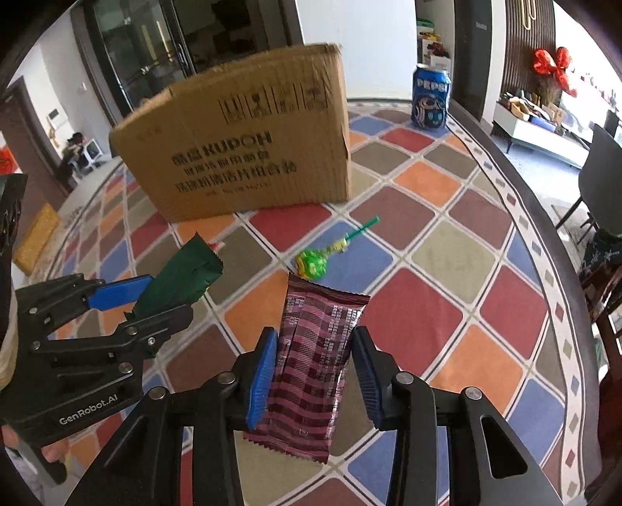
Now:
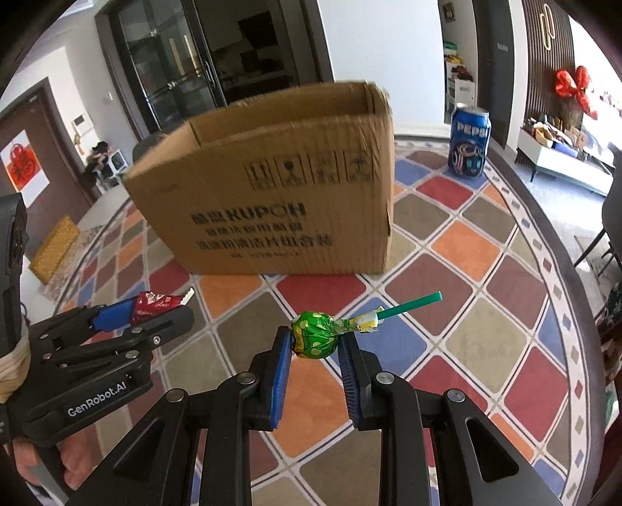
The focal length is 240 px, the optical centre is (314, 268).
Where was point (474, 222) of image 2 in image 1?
[436, 162]
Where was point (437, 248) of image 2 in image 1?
[399, 181]
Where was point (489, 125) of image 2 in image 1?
[448, 81]
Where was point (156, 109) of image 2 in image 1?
[130, 95]
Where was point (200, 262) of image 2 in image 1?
[178, 207]
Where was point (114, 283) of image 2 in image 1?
[97, 250]
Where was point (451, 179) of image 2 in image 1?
[414, 130]
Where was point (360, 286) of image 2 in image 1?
[326, 212]
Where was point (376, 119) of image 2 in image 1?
[326, 56]
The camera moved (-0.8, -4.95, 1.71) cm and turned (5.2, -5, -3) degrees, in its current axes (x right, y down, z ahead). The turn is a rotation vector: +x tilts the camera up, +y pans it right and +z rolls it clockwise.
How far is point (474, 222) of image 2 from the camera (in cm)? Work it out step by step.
Match in image 1: (436, 162)
Lens distortion: too large to triangulate
Estimated depth ≈ 24.2 cm
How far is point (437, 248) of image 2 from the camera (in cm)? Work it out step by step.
Match in image 1: (399, 181)
Lens distortion: too large to triangulate
Estimated depth ≈ 23.0 cm
